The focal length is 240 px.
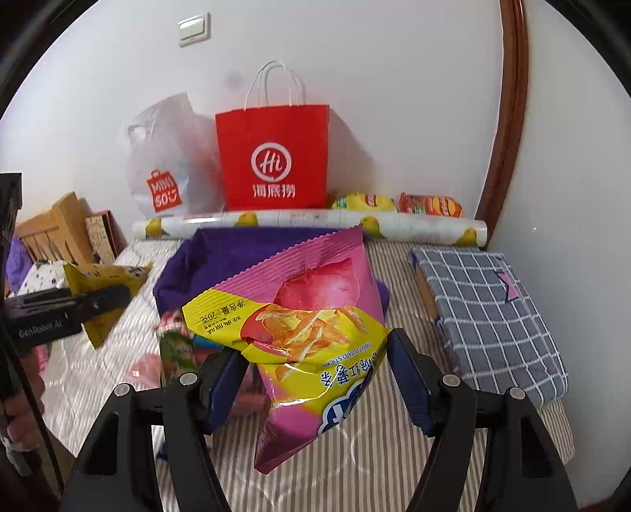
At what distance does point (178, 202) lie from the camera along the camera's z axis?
1.611ft

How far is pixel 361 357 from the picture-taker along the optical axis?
0.277 ft

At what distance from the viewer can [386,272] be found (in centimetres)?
43.7

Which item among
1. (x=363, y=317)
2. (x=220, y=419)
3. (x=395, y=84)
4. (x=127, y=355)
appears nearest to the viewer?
(x=220, y=419)

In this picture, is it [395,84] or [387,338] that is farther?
[395,84]

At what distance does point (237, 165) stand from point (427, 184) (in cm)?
48.3

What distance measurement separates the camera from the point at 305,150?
1.489 ft

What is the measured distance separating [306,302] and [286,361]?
0.098 ft

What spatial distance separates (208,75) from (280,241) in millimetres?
457

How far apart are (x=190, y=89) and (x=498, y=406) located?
0.723 meters

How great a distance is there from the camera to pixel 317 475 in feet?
0.560

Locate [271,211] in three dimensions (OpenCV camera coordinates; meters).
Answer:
(-0.091, -0.091, 0.490)

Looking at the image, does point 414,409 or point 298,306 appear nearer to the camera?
point 414,409

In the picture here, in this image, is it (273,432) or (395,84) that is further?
(395,84)

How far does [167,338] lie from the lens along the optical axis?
0.207 m

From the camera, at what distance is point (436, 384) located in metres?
0.066

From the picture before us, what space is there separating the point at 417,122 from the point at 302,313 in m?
0.587

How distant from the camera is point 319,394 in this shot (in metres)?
0.076

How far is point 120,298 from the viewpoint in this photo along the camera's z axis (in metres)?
0.147

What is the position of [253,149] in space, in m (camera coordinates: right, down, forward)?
(-0.126, -0.218, 0.455)

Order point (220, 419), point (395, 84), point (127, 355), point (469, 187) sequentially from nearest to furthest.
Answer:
point (220, 419), point (127, 355), point (395, 84), point (469, 187)

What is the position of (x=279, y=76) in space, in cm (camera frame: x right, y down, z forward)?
(-8.4, -41.2, 44.5)

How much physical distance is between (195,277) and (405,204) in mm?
503
